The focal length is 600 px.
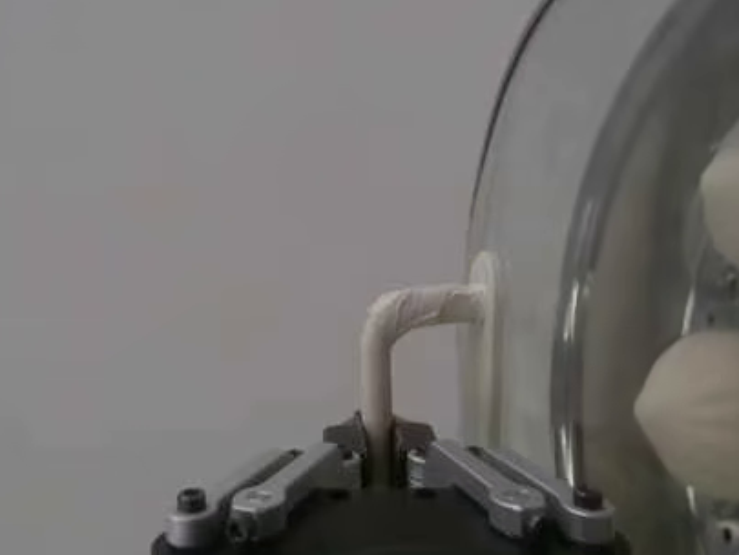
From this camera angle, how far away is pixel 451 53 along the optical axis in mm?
591

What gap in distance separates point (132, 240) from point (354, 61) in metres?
0.272

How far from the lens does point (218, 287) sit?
54.4cm

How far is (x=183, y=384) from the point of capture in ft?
1.741

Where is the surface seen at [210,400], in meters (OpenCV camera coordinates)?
(-0.143, 0.110, 0.530)

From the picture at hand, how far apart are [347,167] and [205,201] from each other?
13.7cm

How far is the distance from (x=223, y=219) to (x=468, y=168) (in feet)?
0.770

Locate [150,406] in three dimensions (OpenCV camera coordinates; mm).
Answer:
(-197, 115, 527)

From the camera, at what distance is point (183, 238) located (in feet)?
1.800

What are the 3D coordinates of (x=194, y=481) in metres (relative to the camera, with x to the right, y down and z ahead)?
(-0.157, 0.181, 0.524)

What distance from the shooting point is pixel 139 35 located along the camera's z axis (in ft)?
1.885

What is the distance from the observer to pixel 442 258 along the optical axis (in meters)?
0.562

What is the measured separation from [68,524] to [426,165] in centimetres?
46.1

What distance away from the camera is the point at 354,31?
0.588m

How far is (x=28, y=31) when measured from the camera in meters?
0.568

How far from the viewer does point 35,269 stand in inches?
21.26

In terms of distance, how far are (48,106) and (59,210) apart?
0.337ft

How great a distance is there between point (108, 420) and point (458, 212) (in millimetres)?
373
